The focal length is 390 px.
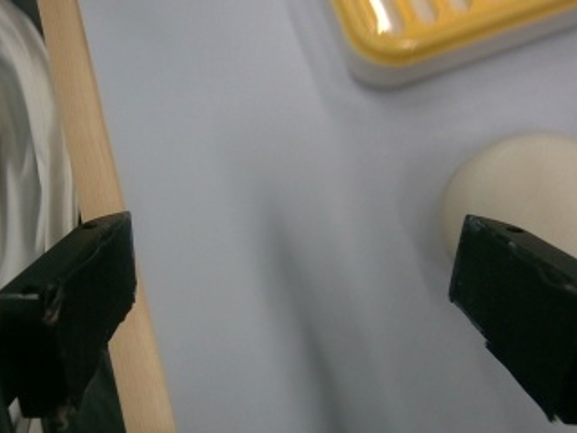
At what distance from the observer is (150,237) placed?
0.196 metres

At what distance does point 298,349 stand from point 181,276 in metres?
0.066

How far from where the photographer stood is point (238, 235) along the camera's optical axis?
0.639 ft

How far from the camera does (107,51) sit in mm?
217

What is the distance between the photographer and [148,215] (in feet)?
0.649

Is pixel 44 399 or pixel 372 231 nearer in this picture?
pixel 44 399

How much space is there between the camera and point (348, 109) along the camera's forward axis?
20.6cm

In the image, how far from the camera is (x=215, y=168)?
0.661 feet

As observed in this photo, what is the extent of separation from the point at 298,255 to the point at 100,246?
0.432ft

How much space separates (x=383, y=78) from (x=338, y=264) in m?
0.091

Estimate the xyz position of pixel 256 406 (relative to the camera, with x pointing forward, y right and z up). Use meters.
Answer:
(0.179, -0.015, -0.088)

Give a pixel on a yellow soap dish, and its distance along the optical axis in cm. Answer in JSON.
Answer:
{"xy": [457, 29], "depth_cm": 17.2}

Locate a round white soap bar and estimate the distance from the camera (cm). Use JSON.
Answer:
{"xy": [541, 192], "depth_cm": 15.8}

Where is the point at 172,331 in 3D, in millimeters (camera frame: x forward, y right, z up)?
(187, -57, -56)

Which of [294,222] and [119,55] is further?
[119,55]

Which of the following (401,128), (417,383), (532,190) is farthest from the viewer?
(401,128)

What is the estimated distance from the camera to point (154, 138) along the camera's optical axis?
0.206 m

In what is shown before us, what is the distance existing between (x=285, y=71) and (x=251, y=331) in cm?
13.6

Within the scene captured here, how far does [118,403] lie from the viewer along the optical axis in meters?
0.196
